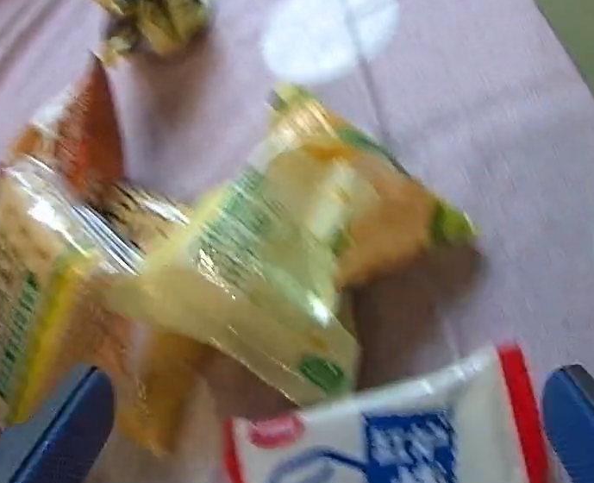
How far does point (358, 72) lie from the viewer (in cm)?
21.0

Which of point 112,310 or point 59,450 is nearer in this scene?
point 59,450

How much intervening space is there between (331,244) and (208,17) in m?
0.181

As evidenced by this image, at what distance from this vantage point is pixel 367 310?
0.547 feet

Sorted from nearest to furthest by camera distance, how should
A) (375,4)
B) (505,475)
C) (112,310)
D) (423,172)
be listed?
(505,475)
(112,310)
(423,172)
(375,4)

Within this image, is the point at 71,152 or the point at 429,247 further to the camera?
the point at 71,152

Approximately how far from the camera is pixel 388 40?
21.1 cm

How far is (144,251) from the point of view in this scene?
17.9 cm

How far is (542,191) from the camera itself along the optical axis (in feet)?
0.521

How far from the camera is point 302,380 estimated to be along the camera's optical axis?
0.148 m

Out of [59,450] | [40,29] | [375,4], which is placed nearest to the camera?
[59,450]

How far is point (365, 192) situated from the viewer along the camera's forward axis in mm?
151

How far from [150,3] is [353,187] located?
15.4cm

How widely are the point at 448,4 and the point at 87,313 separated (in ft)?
0.614

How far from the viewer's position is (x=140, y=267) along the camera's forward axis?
0.515ft

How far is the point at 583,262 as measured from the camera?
14.5 centimetres

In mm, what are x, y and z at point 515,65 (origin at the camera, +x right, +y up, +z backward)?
(83, 67, -182)

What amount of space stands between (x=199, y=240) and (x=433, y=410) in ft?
0.264

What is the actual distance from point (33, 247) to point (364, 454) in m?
0.119

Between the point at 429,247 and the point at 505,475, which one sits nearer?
the point at 505,475

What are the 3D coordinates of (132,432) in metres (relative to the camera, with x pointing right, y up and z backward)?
(-0.057, -0.066, -0.170)

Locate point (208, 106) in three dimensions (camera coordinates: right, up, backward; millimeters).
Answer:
(-41, 62, -237)

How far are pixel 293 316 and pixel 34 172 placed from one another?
0.334 feet
